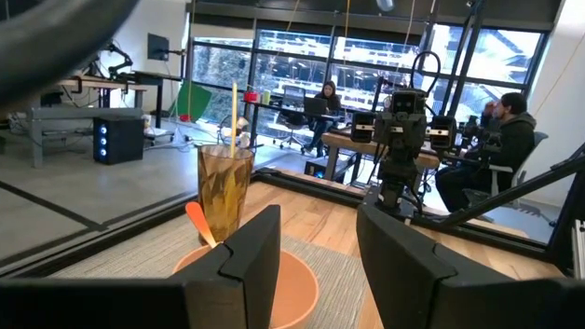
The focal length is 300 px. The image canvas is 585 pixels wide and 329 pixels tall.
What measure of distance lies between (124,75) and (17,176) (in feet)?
5.39

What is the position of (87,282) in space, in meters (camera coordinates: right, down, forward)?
(-0.024, 0.014, 0.035)

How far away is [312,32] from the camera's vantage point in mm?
4633

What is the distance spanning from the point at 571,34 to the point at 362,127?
174.24 inches

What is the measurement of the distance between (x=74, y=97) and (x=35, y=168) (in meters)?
1.07

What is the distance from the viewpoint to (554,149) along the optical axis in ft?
11.78

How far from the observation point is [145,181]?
2.88 metres

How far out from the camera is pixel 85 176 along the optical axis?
9.077 feet

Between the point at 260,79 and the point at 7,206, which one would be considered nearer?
the point at 7,206

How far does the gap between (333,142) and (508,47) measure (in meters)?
3.40

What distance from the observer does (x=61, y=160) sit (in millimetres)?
3033

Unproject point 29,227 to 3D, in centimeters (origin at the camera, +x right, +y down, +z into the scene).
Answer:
(-164.1, 39.5, 186.5)

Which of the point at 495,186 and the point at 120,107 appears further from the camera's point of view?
the point at 120,107

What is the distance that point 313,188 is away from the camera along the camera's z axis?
81.0 centimetres

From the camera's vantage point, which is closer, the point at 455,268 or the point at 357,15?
the point at 455,268

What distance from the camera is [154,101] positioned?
450.2 cm

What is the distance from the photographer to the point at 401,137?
1.919 ft

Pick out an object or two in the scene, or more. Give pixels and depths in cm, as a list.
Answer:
- bowl (292, 282): 33.7 cm
